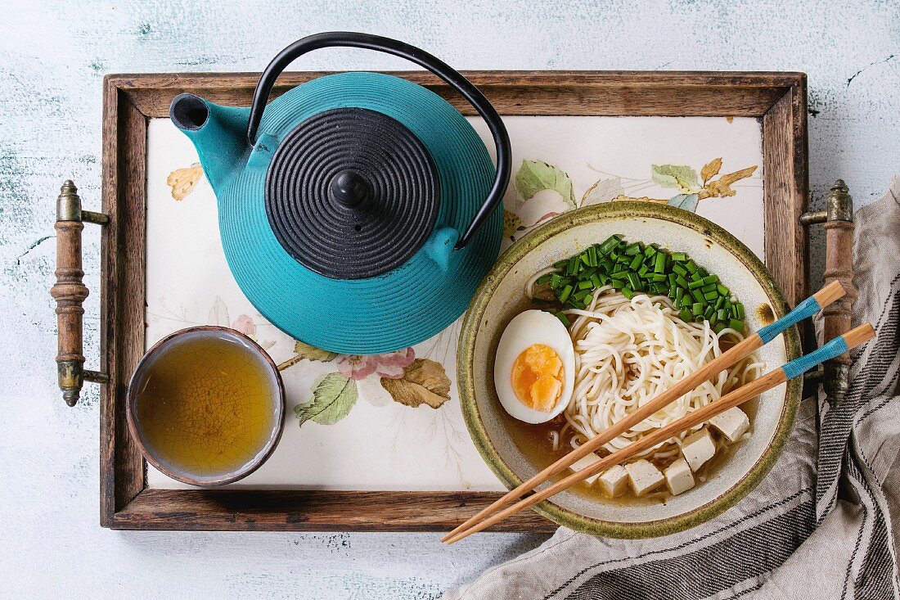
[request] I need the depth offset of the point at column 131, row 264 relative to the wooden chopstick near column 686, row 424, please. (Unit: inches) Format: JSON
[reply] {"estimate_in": 3.2}
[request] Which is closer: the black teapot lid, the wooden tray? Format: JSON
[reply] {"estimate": "black teapot lid"}
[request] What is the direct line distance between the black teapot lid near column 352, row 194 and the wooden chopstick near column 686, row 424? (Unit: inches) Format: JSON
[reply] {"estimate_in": 7.4}
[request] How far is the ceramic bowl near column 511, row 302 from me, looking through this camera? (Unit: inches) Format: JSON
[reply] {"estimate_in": 19.8}
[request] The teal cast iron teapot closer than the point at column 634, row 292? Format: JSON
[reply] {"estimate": true}
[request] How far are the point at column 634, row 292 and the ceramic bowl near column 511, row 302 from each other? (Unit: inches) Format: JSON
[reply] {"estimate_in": 2.6}
